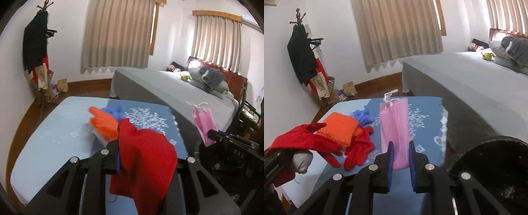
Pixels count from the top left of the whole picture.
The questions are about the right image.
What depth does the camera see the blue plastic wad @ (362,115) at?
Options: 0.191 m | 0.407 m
0.407 m
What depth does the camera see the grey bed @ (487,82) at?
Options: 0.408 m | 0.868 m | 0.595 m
0.595 m
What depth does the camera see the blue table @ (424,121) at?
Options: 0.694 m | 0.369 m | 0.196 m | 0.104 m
0.369 m
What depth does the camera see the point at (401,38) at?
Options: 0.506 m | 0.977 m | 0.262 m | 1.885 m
1.885 m
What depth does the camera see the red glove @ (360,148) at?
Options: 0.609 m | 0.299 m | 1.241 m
0.299 m
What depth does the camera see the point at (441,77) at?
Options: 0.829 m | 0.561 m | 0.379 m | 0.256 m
0.829 m
